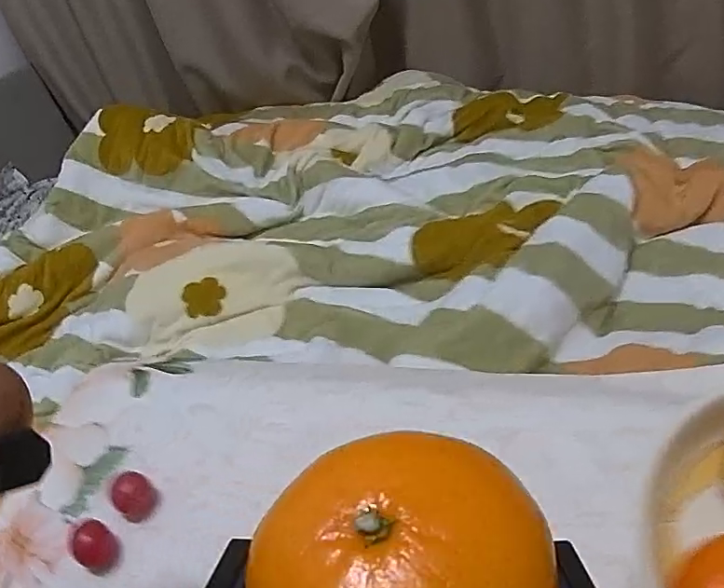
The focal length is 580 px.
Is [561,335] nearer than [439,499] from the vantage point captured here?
No

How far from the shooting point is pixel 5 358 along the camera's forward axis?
2.854 feet

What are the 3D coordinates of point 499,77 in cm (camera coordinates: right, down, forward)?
(33.2, -55.7, 134.6)

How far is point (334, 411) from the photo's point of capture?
0.373 meters

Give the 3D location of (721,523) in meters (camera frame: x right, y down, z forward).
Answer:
(0.189, 0.112, 0.239)

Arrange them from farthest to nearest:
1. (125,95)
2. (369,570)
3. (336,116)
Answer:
1. (125,95)
2. (336,116)
3. (369,570)

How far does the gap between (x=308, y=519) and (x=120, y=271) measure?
36.65 inches

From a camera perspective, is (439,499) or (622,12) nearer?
(439,499)

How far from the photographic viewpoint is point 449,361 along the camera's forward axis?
1.819 feet

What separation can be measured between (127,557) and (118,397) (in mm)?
155

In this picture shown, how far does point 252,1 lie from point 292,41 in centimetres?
14.4

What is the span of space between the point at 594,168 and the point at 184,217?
2.282 ft

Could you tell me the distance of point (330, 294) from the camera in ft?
2.536

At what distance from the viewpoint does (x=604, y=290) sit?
64.8 centimetres

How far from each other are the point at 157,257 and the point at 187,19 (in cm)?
74.4

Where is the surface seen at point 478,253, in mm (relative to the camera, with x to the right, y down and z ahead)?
(148, -54, 730)

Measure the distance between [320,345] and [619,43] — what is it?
40.29 inches

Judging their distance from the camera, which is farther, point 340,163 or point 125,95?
point 125,95

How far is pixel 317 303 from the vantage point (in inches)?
30.25

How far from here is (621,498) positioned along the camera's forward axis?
0.274 metres

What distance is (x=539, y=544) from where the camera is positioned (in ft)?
0.279

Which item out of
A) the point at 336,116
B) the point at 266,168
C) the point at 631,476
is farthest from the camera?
the point at 336,116

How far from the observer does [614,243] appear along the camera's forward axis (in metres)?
0.698
